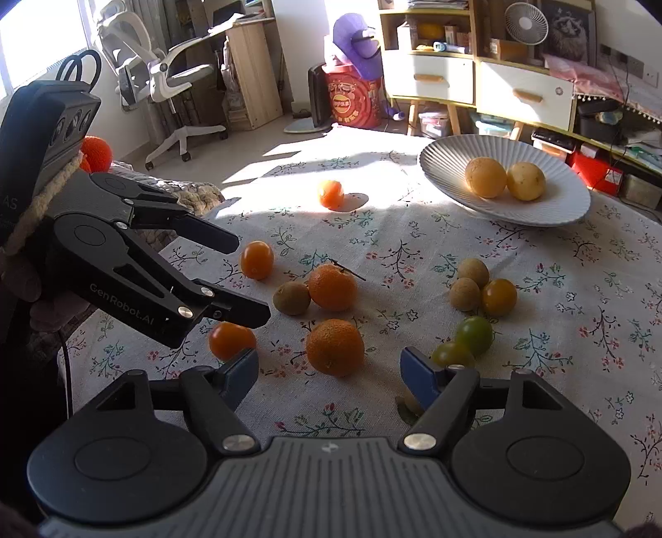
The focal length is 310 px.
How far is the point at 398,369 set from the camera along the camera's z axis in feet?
0.63

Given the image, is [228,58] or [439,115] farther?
[228,58]

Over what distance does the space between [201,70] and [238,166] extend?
73.2 cm

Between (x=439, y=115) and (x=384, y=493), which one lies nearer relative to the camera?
(x=384, y=493)

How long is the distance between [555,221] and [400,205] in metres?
0.16

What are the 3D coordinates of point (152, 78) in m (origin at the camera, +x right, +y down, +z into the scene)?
(-0.874, -1.011, 1.094)

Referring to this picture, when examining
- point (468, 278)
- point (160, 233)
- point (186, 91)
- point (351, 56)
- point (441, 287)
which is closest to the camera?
point (468, 278)

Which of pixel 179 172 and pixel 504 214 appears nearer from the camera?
pixel 504 214

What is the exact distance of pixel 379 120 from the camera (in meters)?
1.31

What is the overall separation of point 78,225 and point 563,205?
39.0cm

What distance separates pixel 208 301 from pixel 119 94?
201.6 cm

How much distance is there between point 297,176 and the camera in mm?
390

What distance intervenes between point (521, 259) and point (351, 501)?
25.8 centimetres

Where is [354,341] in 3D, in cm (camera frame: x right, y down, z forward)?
(1.6, 3.6, 18.2)

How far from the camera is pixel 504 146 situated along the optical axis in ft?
1.09

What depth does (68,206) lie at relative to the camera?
0.11 meters

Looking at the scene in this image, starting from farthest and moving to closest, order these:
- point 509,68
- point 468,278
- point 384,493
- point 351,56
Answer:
point 351,56, point 509,68, point 468,278, point 384,493

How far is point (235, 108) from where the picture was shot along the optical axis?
1571mm

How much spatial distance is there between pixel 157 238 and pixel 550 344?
1.428 feet

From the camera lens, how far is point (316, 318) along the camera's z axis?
0.23m

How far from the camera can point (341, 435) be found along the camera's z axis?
168 millimetres

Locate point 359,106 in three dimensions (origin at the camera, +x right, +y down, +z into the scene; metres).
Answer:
(0.141, -0.797, 1.237)

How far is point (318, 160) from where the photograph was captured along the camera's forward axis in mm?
418
